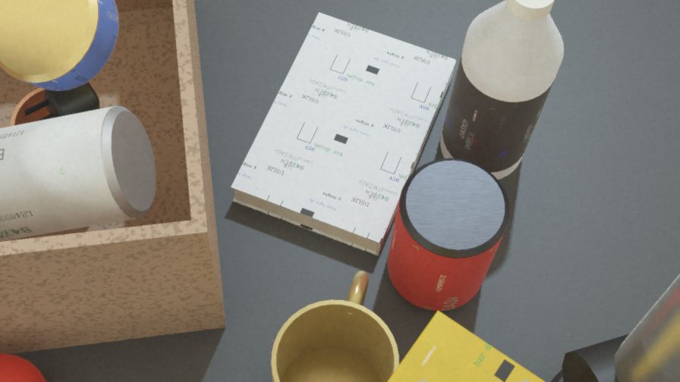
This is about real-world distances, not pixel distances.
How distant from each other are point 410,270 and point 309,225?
4.17 inches

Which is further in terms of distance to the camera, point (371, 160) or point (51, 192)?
point (371, 160)

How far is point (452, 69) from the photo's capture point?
0.822 metres

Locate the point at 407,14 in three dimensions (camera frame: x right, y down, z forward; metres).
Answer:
(0.058, -0.153, 0.875)

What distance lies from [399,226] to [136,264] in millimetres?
177

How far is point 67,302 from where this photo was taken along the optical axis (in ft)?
2.153

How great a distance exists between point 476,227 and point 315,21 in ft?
0.864

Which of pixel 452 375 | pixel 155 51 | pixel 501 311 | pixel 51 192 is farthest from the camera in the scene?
pixel 155 51

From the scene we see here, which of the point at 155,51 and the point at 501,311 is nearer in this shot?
the point at 501,311

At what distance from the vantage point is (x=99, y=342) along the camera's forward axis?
2.399 ft

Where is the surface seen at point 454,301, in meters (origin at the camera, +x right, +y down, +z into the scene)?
(0.083, 0.080, 0.734)

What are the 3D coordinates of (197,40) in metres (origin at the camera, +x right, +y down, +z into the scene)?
(-0.119, -0.126, 0.843)

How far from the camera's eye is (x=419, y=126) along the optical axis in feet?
2.612

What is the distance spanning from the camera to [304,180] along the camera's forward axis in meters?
0.771

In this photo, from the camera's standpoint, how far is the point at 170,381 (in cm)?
72.2

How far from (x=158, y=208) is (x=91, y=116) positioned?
0.154 meters

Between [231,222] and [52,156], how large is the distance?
0.185 m

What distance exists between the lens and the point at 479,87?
0.698 m

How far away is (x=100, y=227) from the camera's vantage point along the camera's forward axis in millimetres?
771

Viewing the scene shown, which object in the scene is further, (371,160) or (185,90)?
(371,160)

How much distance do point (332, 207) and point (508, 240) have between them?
0.139 metres

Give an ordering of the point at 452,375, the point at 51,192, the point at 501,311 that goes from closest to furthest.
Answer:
the point at 452,375 < the point at 51,192 < the point at 501,311

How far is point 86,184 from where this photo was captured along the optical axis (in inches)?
24.57
